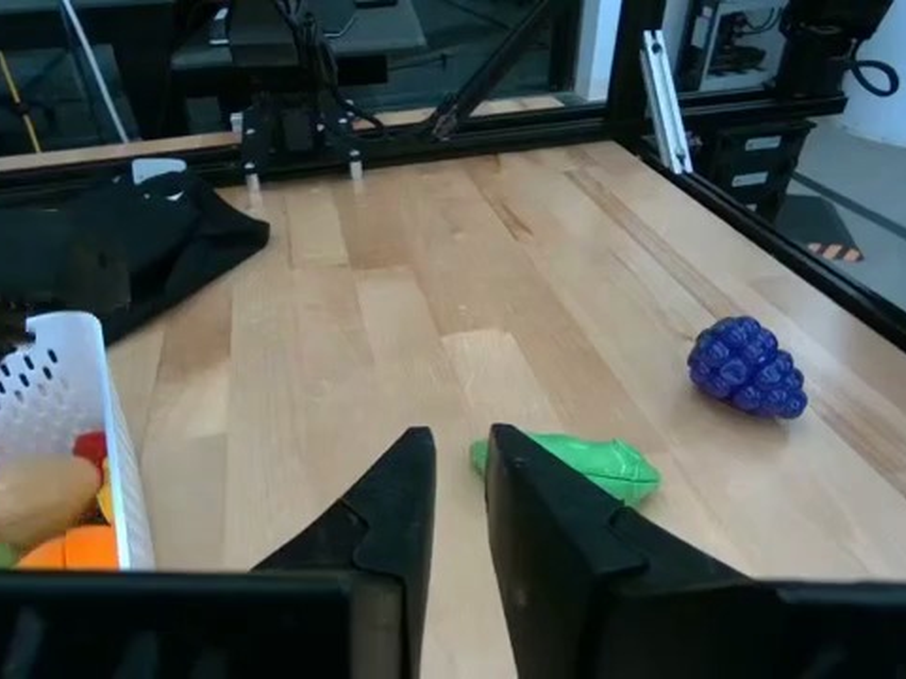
**how far ahead along the gripper direction is the green vegetable at [606, 461]
Answer in millimeters. Leave out the unit.**
158

**For the next grasp on the green vegetable at [606, 461], shift left or shift right?**
right

**In this camera frame, is the green vegetable at [606, 461] above or below where the gripper is pointing, i.e. should it move up or down?**
down

